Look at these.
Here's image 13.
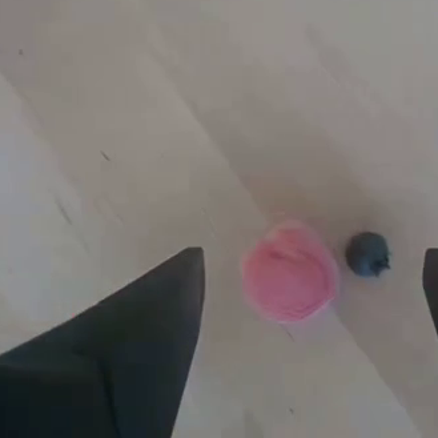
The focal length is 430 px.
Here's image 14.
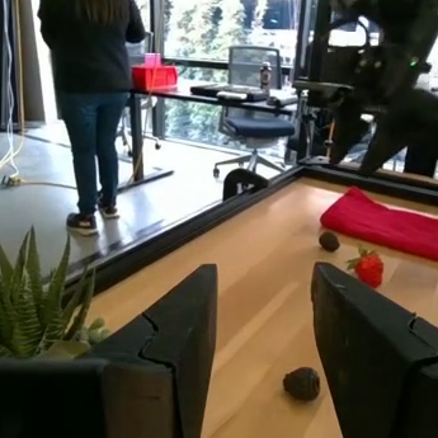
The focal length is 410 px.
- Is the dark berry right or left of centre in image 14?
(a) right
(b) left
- (a) right
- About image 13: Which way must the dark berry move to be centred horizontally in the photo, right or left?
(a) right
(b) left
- (b) left
